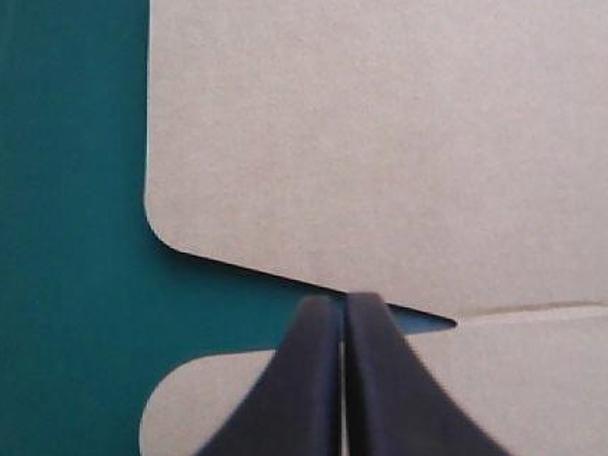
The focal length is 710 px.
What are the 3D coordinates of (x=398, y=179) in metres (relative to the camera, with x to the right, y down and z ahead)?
(0.029, -0.015, 0.216)

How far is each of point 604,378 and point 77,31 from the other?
20.6 cm

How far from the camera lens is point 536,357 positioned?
195mm

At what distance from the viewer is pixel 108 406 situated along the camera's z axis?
21.7 centimetres

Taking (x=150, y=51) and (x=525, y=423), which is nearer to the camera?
(x=525, y=423)

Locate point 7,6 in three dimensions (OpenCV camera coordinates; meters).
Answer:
(-0.110, -0.083, 0.266)

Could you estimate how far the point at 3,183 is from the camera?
24.5cm

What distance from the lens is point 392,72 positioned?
0.23 m

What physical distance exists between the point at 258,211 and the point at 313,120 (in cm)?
3.4

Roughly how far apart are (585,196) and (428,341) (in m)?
0.06

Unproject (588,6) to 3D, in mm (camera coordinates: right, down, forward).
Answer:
(90, -70, 218)

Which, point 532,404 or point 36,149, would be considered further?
point 36,149

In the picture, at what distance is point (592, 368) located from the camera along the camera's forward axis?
0.19m

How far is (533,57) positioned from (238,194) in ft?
0.34

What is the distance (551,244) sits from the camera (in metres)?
0.20

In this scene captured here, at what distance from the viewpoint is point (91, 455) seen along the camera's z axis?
0.705ft

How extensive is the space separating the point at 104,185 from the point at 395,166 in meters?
0.10

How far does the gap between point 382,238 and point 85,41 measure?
130 millimetres

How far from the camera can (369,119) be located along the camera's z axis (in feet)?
0.73

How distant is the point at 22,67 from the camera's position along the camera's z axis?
0.842ft
